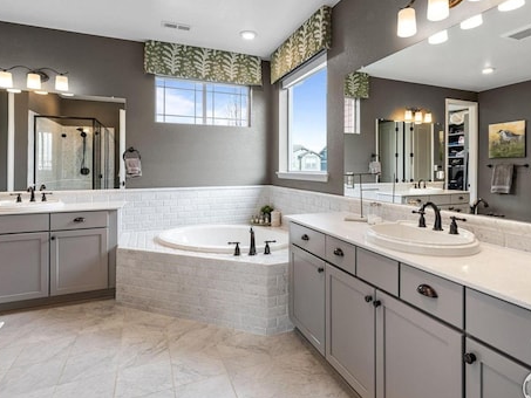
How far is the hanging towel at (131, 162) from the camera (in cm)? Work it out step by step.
Opposite edges: (130, 146), (134, 177)
Actual size ~ 34.1 cm
Size in pixels = sqrt((134 - 130)**2 + (177 - 146)**2) = 31 px
Focal length ~ 340 px
Depth = focal length * actual size / size in pixels = 340 * 34.1 / 31 = 374.0 cm
